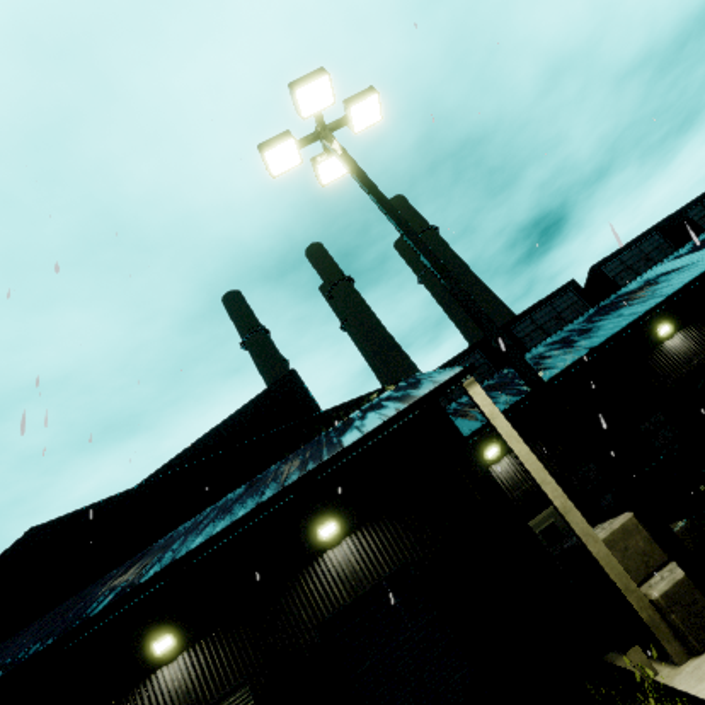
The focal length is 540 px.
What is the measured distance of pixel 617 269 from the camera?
1088 inches

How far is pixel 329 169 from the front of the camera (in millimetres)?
10466

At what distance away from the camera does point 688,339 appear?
73.9ft

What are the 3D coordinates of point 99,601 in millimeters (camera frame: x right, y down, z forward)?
(-4863, 4727, 11553)

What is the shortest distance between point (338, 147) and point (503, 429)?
6.08 meters

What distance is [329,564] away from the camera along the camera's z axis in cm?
1578

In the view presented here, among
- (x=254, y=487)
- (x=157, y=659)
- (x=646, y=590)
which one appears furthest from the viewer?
(x=157, y=659)

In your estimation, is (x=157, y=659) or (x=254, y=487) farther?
(x=157, y=659)

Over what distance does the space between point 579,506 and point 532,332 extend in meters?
9.18

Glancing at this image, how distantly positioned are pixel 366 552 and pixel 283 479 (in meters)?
5.02

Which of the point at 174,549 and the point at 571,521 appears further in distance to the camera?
the point at 174,549

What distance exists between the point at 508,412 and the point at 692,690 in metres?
9.11

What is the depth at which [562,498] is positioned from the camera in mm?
9829

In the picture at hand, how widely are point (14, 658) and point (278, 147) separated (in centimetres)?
1080

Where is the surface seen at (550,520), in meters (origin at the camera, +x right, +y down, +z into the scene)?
(7.49, 6.11, 20.93)

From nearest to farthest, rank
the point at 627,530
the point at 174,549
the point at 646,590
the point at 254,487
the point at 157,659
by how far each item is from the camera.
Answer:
the point at 646,590 → the point at 627,530 → the point at 174,549 → the point at 254,487 → the point at 157,659

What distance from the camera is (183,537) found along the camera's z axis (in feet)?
44.1

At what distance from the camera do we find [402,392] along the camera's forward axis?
13938mm

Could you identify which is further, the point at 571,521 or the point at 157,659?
the point at 157,659

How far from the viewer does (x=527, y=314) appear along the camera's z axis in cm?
2731

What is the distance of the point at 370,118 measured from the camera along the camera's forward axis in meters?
9.91

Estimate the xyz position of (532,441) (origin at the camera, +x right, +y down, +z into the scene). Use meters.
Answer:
(7.24, 3.42, 22.00)

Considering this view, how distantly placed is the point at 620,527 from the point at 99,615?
929cm
